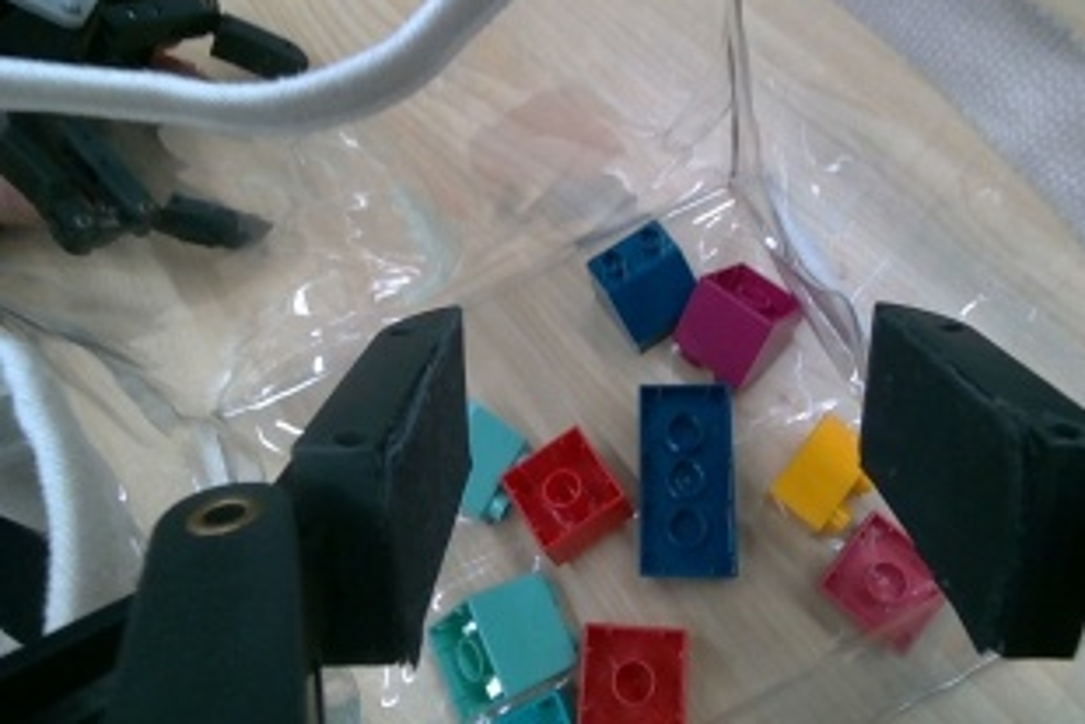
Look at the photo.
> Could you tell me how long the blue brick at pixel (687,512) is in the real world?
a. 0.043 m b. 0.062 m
b. 0.062 m
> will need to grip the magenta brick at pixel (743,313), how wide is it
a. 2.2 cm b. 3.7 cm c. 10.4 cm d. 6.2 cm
b. 3.7 cm
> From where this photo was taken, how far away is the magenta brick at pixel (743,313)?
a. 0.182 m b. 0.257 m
b. 0.257 m
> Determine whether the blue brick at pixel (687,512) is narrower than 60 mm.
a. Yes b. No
a. Yes
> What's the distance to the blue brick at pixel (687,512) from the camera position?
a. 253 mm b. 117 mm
a. 253 mm
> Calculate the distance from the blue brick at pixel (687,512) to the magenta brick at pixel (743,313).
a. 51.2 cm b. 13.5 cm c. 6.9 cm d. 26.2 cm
c. 6.9 cm
